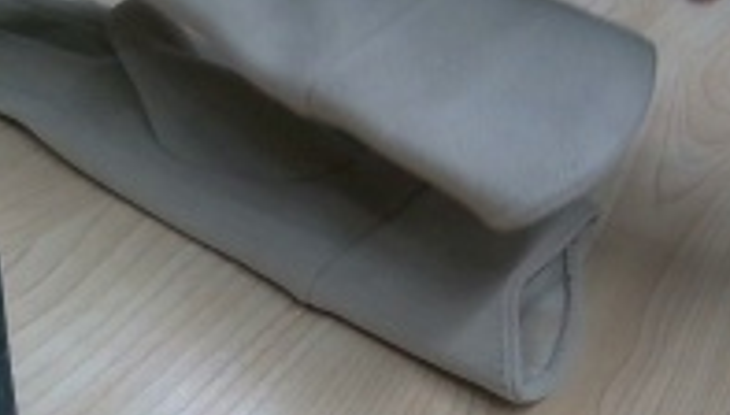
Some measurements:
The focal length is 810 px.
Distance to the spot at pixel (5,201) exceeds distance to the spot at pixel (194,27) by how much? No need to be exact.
3 cm
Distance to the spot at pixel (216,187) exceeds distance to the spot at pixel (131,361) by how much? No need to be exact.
5 cm
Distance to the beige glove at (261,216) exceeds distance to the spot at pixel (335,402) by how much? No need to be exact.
4 cm
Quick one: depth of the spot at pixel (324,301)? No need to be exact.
20 cm
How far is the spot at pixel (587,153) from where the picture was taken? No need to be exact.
17 cm
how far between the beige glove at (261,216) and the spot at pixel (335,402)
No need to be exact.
6 cm
